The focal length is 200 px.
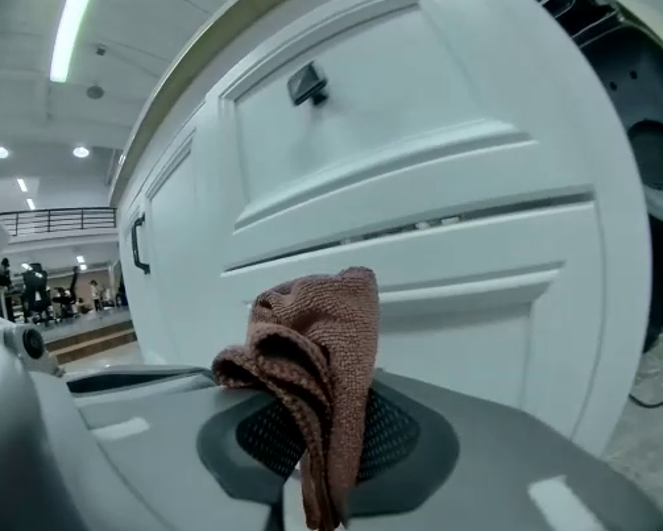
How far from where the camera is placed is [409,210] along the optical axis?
4.06 inches

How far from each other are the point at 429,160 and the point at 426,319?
3.64 inches

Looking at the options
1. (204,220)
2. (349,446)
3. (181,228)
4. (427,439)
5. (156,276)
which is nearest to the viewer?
(427,439)

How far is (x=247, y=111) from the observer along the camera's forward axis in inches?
6.23

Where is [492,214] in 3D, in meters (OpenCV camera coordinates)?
(0.084, -0.028, 0.085)

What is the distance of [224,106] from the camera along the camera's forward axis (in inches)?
6.58

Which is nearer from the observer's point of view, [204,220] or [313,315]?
[313,315]

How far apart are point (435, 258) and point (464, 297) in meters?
0.03

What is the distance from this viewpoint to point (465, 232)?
0.299ft

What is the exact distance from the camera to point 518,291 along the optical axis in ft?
0.26

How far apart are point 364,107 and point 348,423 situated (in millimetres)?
180

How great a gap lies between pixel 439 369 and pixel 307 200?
0.469 feet

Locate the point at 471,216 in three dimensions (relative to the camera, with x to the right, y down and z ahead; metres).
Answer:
(0.074, -0.026, 0.090)

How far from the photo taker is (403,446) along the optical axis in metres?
0.05

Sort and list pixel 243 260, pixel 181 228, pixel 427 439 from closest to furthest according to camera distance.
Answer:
1. pixel 427 439
2. pixel 243 260
3. pixel 181 228

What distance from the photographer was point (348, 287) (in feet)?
0.27

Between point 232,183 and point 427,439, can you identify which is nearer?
point 427,439

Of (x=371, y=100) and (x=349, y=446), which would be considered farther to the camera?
(x=371, y=100)

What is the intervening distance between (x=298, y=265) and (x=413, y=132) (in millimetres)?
114

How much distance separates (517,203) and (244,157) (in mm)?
207

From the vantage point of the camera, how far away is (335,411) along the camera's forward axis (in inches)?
2.97

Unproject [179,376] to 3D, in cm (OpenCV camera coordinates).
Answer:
(-8.6, 6.2, 8.8)

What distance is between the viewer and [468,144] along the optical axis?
8.4 centimetres
